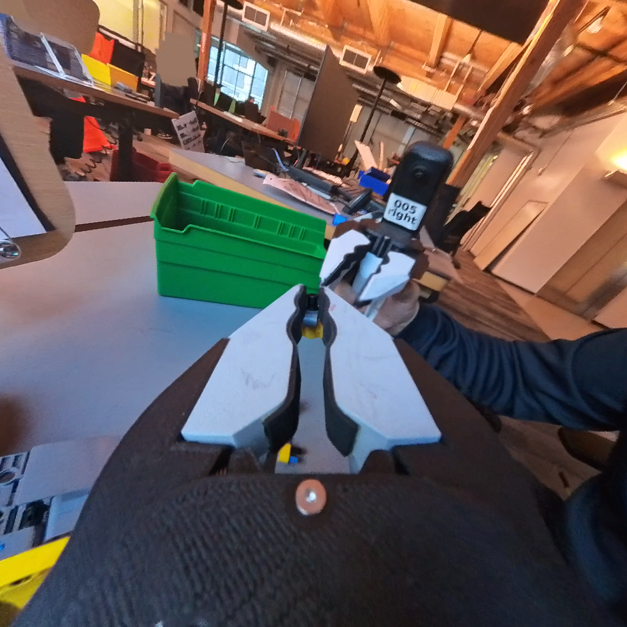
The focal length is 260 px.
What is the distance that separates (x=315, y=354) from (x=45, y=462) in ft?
0.853

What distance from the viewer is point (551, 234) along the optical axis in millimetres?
4475

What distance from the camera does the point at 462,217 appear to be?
2.589 metres

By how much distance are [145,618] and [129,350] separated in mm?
259

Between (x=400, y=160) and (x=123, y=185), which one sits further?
(x=123, y=185)

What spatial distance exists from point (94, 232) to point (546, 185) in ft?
21.517

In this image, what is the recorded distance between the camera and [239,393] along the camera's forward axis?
75mm

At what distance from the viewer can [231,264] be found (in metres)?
0.319

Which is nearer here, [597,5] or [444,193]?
[444,193]

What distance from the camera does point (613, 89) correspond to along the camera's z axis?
381.0 centimetres

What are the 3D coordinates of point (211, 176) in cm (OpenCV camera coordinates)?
(-25.0, -33.5, 64.3)

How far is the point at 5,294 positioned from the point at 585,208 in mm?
6289

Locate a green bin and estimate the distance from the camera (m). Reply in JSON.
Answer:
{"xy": [237, 251], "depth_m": 0.309}

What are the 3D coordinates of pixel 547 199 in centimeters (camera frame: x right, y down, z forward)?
(399.8, -195.3, 450.1)

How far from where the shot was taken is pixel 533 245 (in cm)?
463.0

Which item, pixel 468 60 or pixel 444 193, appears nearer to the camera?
pixel 444 193

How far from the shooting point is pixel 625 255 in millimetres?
4169

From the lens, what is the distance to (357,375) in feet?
0.264
